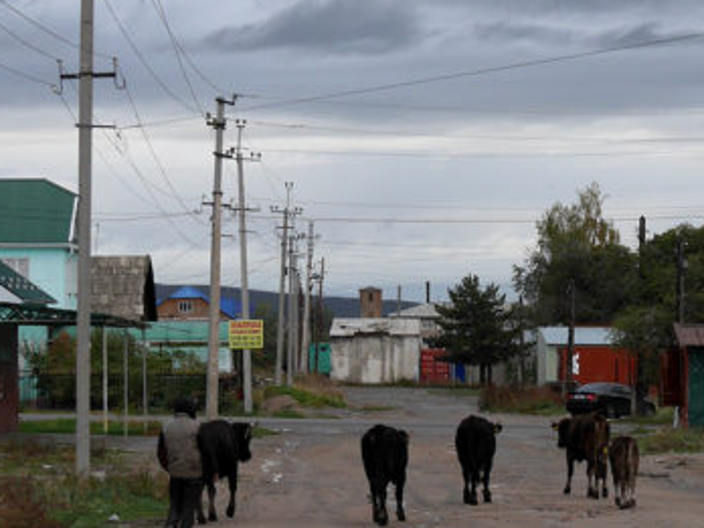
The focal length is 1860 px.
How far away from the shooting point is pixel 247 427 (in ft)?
89.8

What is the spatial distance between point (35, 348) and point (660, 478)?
133 feet

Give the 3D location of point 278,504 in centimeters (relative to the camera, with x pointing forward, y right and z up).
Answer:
(2890, -112, -371)

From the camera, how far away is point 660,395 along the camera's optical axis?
69.3m

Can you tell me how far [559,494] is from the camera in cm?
3091

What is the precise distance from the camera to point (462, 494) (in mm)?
30774

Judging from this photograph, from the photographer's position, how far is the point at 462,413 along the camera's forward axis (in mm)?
72636

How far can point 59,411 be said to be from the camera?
216 ft

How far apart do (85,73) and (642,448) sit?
21444 mm

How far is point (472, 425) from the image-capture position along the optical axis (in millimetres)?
28139

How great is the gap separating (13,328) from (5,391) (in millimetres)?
1854

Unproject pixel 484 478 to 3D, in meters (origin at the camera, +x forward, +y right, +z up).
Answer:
(28.50, 2.03, -3.29)

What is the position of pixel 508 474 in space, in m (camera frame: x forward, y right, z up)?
(36.98, 3.12, -4.20)

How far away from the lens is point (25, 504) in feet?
68.2

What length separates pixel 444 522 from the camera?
2496cm
